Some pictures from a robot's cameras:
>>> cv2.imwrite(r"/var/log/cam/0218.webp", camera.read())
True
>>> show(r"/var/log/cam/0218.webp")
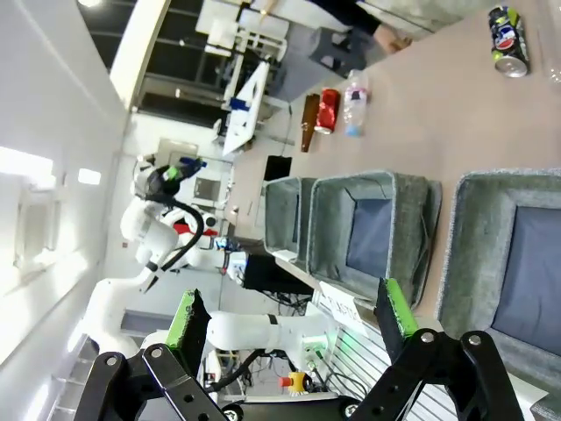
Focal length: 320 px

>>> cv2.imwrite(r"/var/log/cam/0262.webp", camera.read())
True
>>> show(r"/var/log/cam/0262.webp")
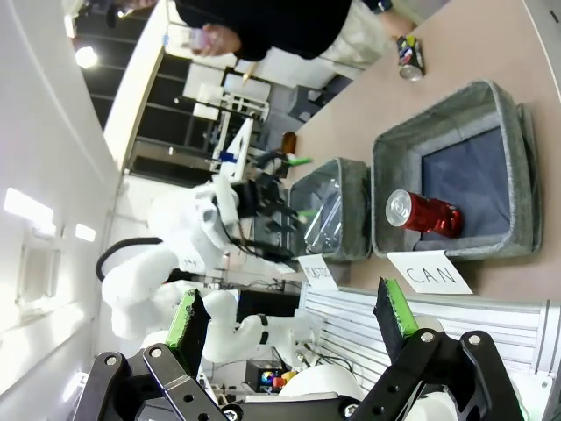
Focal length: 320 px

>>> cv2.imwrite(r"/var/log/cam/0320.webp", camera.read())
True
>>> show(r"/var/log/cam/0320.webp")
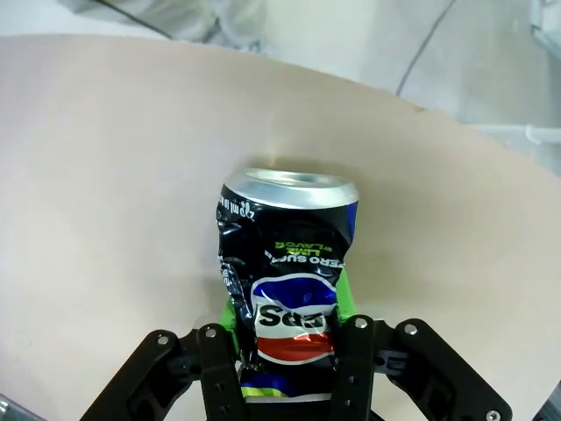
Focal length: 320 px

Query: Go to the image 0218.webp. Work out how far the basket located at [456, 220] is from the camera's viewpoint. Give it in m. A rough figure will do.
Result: 0.3 meters
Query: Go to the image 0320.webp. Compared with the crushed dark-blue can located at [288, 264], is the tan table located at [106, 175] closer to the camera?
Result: no
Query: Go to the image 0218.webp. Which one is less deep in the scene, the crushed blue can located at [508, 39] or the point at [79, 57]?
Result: the crushed blue can located at [508, 39]
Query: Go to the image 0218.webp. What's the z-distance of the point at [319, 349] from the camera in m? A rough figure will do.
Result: 0.9 meters
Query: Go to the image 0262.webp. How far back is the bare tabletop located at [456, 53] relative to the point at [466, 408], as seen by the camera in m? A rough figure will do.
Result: 0.4 meters
